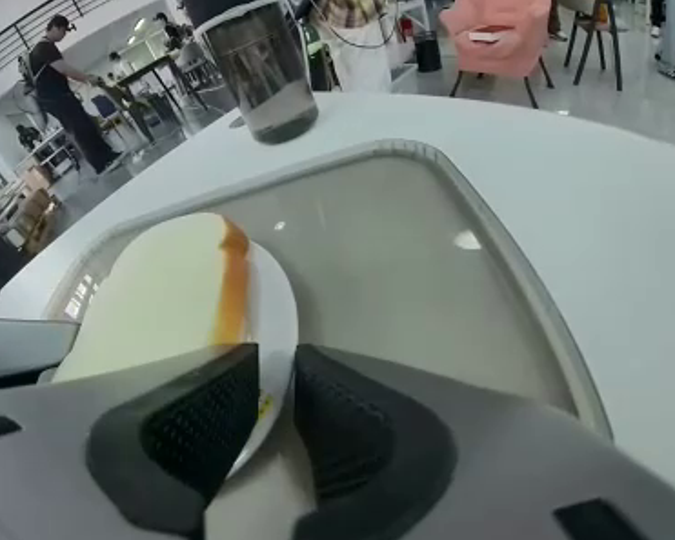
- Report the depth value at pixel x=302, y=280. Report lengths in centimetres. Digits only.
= 15.2
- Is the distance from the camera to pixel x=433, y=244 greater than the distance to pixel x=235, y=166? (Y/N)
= N.
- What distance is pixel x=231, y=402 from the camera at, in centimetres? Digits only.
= 9.2
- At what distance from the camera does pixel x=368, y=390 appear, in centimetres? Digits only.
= 8.0
